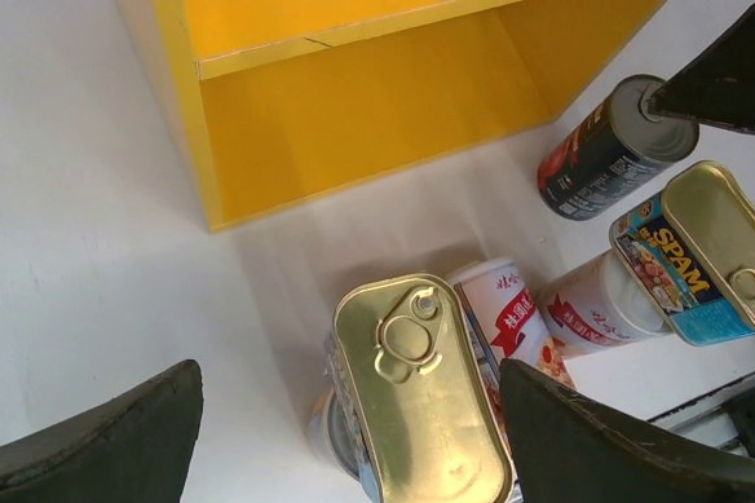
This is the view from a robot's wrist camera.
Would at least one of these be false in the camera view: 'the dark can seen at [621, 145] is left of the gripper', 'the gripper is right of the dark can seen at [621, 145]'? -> yes
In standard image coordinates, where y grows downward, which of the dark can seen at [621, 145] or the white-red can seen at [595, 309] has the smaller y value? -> the dark can
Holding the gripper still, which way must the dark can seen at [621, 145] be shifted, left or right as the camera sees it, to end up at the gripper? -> left
